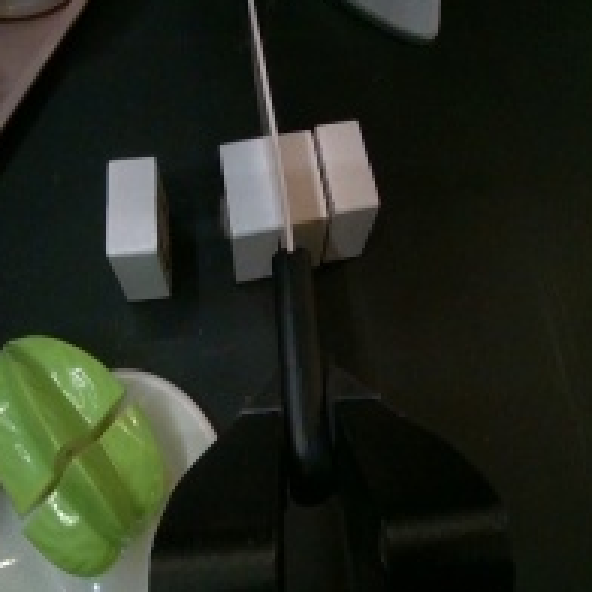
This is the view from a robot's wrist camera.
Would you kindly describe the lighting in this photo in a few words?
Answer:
Dim, with dark shadows
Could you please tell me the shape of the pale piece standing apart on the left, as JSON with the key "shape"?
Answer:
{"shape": "rectangular block"}
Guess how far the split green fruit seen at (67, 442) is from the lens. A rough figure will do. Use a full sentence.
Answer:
Looking through the camera, the split green fruit seen at (67, 442) is about 0.16 m away.
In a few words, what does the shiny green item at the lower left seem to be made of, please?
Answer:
Glossy plastic or painted material
